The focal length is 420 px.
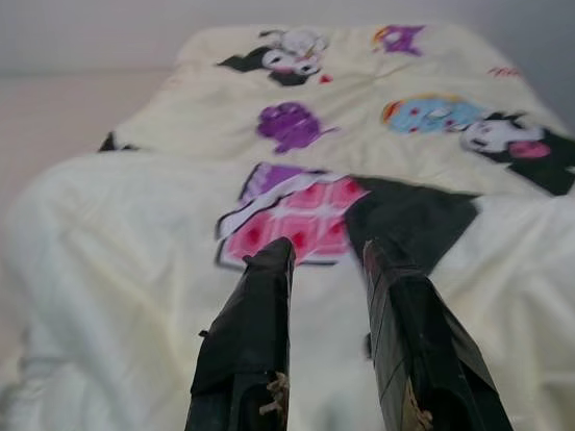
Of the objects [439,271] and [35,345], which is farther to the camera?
[35,345]

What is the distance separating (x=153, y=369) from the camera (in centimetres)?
20.1

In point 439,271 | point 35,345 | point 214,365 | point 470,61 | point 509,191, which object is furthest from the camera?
point 470,61

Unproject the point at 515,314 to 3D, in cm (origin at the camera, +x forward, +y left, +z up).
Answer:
(16.4, -8.7, -3.8)

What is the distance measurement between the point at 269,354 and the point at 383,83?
0.673 meters

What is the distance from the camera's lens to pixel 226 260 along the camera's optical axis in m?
0.244

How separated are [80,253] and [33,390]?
7.9cm

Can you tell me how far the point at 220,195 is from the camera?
0.912 ft

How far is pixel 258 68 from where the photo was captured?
0.758 meters

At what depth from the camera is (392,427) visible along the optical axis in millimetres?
80

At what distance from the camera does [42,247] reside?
0.252 meters

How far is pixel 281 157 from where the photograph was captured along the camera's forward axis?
50.1 cm

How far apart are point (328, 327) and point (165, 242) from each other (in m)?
0.113

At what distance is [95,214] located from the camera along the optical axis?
0.277m

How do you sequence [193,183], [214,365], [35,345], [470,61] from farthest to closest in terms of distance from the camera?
[470,61] > [193,183] > [35,345] > [214,365]

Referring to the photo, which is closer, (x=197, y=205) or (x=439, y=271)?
(x=439, y=271)

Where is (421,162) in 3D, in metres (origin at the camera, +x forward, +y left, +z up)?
(0.474, -0.149, 0.059)

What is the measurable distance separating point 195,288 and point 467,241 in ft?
0.471

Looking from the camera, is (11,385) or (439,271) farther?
(11,385)

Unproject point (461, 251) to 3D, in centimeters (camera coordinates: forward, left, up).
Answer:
(19.0, -7.7, -1.6)

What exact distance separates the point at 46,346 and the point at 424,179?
36.5cm

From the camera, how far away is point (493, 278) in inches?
6.89

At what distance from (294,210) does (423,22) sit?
741 millimetres
